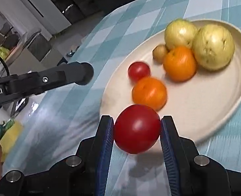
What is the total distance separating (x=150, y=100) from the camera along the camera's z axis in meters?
0.209

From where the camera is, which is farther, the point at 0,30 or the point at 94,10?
the point at 0,30

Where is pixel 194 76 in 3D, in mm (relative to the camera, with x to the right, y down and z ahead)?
(83, -23, 218)

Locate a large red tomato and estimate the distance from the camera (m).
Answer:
(137,132), 0.112 m

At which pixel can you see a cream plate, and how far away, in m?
(219, 105), 0.177 m

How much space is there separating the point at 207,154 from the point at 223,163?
0.058 ft

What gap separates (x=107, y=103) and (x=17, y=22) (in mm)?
3246

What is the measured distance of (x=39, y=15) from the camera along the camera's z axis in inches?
112.26

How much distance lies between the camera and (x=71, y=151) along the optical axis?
0.283 meters

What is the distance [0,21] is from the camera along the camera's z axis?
120.55 inches

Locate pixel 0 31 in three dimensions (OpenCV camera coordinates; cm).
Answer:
(-229.0, -116.1, 318.5)

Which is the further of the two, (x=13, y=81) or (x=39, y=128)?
(x=39, y=128)

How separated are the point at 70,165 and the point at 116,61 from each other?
303 mm

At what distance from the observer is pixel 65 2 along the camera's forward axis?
7.877 ft

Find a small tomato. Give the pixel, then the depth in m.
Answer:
(139,70), 0.255 m

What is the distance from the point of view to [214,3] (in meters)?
0.289

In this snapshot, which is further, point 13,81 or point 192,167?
point 13,81

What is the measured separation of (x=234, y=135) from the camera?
153 mm

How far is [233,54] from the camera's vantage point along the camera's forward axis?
182mm

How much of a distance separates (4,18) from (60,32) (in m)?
1.186
